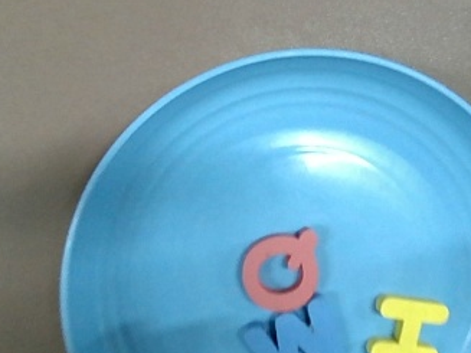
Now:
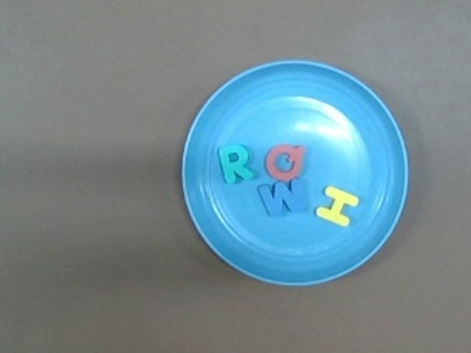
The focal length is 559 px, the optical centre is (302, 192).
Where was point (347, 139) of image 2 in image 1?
[399, 192]
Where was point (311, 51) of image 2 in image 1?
[287, 29]
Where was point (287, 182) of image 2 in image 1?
[298, 310]
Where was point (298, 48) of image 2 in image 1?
[259, 29]
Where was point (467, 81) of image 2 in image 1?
out of view
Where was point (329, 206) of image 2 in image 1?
[392, 337]
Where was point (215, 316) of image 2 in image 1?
out of view
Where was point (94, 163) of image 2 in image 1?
out of view
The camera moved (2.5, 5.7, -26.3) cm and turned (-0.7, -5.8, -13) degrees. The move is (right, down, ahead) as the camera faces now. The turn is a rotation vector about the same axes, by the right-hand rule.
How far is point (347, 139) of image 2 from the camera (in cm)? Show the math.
Same point in image 1: (399, 192)
Lens distortion: small
Corrected for the turn = (399, 192) rotated by (0.7, 5.8, 13) degrees = (456, 214)
Shift in x = 456 - 347 = 109 px
Pixels from centre = 456 - 302 = 154 px
Depth = (focal length * move right - pixels from centre * move ahead) / shift = (559 * 2.5 - 154 * (-26.3)) / 109 = (1397.5 - (-4050.2)) / 109 = 5447.7 / 109 = 50.0 cm
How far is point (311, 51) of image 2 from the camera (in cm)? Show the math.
Same point in image 1: (287, 29)
Lens distortion: small
Corrected for the turn = (287, 29) rotated by (0.7, 5.8, 13) degrees = (381, 28)
Shift in x = 381 - 311 = 70 px
Pixels from centre = 381 - 302 = 79 px
Depth = (focal length * move right - pixels from centre * move ahead) / shift = (559 * 2.5 - 79 * (-26.3)) / 70 = (1397.5 - (-2077.7)) / 70 = 3475.2 / 70 = 49.6 cm
